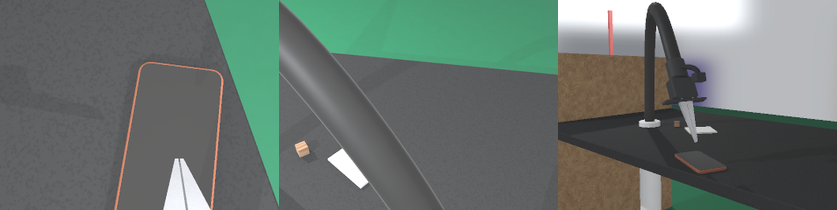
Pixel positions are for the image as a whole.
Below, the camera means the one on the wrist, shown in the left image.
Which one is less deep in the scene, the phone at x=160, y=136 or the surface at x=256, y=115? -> The phone at x=160, y=136 is nearer the lens.
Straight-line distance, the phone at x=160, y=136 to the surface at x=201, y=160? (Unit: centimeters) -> That's roughly 3.9 centimeters.
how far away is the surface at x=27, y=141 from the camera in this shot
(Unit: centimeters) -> Its depth is about 21.7 centimeters.
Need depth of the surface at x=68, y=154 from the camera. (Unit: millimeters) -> I'd say 210 millimeters.
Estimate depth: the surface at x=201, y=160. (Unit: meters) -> About 0.187 meters.
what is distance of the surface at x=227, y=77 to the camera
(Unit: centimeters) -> Roughly 20.8 centimeters.
